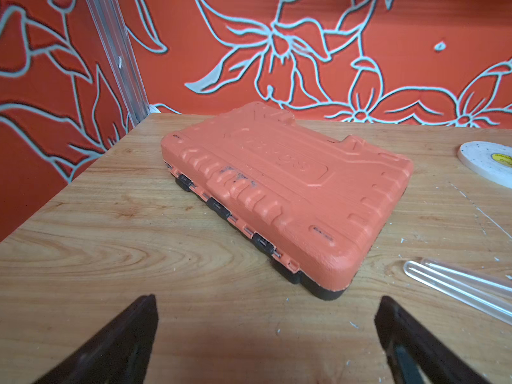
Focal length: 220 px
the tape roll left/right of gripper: right
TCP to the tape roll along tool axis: 0.253m
